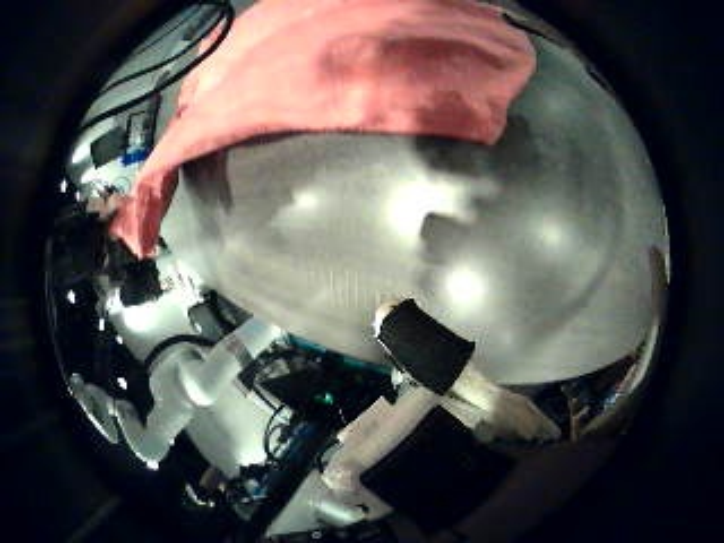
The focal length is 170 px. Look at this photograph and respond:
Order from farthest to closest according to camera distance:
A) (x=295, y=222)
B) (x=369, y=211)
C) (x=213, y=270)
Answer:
(x=213, y=270) → (x=295, y=222) → (x=369, y=211)

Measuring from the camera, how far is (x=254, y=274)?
0.255 m

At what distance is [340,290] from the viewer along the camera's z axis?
0.186 m

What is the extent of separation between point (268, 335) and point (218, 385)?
19.8 centimetres

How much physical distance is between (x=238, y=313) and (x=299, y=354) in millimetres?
1235

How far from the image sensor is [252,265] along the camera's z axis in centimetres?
24.7

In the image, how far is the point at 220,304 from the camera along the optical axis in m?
1.353

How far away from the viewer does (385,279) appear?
0.156 metres

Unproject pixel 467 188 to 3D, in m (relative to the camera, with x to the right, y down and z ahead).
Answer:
(0.076, -0.054, 0.098)

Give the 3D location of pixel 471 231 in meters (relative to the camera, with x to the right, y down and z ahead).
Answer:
(0.084, -0.026, 0.108)

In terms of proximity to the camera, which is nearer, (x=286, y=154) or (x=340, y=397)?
(x=286, y=154)

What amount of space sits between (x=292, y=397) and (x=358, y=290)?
0.419m

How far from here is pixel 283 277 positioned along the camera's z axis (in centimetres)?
22.0

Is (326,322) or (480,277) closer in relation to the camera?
(480,277)

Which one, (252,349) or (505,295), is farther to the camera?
(252,349)

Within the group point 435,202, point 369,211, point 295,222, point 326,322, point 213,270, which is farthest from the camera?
point 213,270

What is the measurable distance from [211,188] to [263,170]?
159 millimetres

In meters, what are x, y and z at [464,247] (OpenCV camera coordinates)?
(0.082, -0.015, 0.115)

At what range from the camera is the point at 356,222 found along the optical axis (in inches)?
5.67

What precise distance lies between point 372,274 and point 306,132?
0.146m

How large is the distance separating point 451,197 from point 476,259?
0.050 metres

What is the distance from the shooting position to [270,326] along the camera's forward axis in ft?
1.478

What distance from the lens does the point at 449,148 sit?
0.297ft
